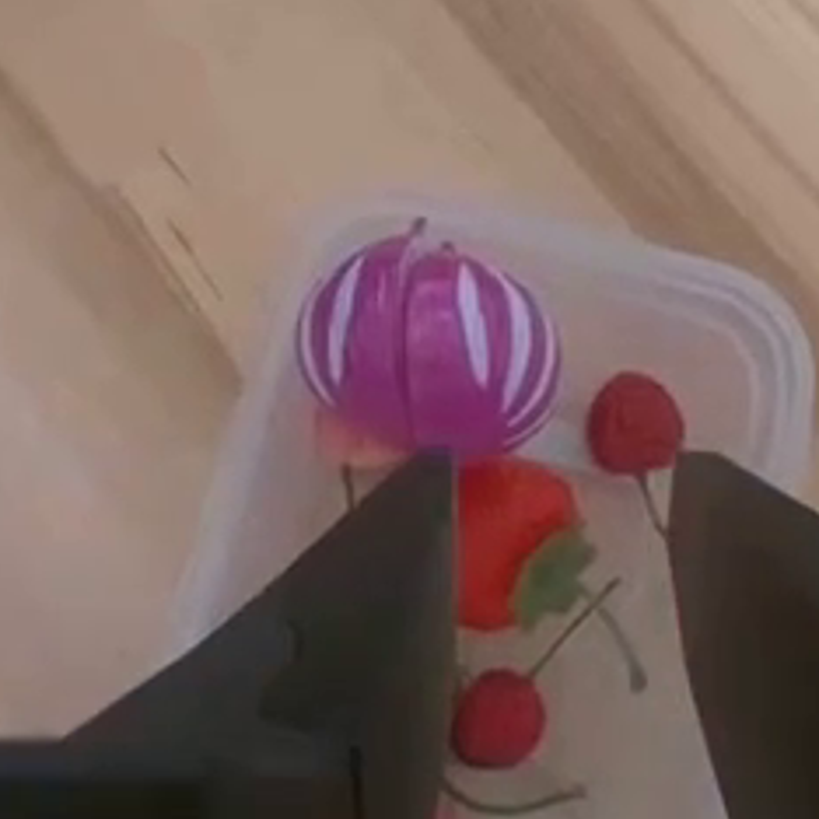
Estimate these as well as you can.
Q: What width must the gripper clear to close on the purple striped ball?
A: Something like 5.4 centimetres.
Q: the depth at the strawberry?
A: Close to 25.8 centimetres.
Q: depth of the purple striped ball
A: I'd say 22.4 centimetres.
